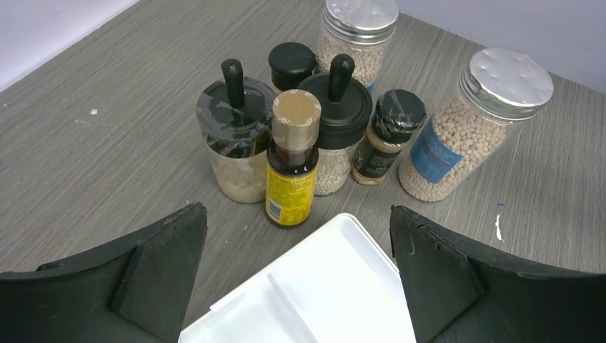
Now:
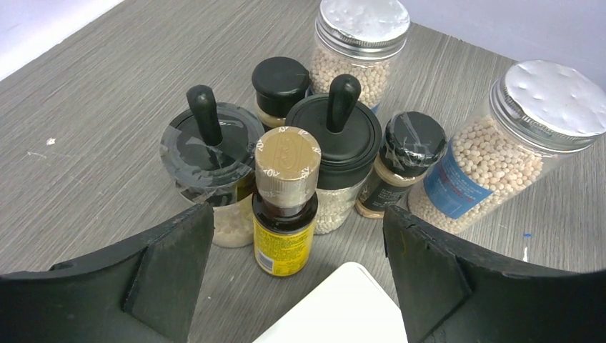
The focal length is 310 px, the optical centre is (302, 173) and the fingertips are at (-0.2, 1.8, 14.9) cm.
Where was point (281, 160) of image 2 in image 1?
[291, 112]
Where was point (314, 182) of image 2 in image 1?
[315, 132]
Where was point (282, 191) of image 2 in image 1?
[291, 135]
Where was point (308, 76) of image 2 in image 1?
[315, 58]
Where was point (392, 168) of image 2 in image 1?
[381, 135]
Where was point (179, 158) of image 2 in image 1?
[211, 117]
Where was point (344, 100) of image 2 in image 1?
[341, 74]
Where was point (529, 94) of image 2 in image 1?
[487, 73]
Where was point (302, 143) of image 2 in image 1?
[307, 101]
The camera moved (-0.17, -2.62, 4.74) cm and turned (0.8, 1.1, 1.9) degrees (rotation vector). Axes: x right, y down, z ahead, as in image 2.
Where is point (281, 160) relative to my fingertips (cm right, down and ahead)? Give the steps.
In image 1: (291, 112)
Lens distortion: small
With the camera's turn undone = (291, 112) rotated by (-0.8, -1.1, -1.9) degrees = (283, 117)
Disparity in y = 117 - 160 = -43 px
Pixels from centre = 117 - 173 = -56 px
Depth = (focal length * move down - pixels from centre * move ahead) / disparity = (310 * (-2.62) - (-56) * 4.74) / (-43) = (-812.2 - (-265.44)) / (-43) = -546.76 / (-43) = 12.7 cm
Right of the camera = (x - centre x) * depth / focal length = (281 - 302) * 12.7 / 310 = -0.9 cm
Down from the camera = (y - centre y) * depth / focal length = (160 - 173) * 12.7 / 310 = -0.5 cm
Offset = (right, down, depth) - fingertips = (-0.9, -0.5, 12.7) - (-0.2, 1.8, 14.9) = (-0.7, -2.3, -2.2) cm
Is that point where the fingertips would close? no
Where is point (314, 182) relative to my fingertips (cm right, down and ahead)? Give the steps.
In image 1: (315, 132)
Lens distortion: small
With the camera's turn undone = (315, 132) rotated by (-0.8, -1.1, -1.9) degrees = (308, 136)
Disparity in y = 136 - 182 = -46 px
Pixels from centre = 136 - 173 = -37 px
Depth = (focal length * move down - pixels from centre * move ahead) / disparity = (310 * (-2.62) - (-37) * 4.74) / (-46) = (-812.2 - (-175.38)) / (-46) = -636.82 / (-46) = 13.8 cm
Right of the camera = (x - centre x) * depth / focal length = (314 - 302) * 13.8 / 310 = 0.5 cm
Down from the camera = (y - centre y) * depth / focal length = (182 - 173) * 13.8 / 310 = 0.4 cm
Offset = (right, down, depth) - fingertips = (0.5, 0.4, 13.8) - (-0.2, 1.8, 14.9) = (0.7, -1.4, -1.1) cm
Is that point where the fingertips would close? maybe
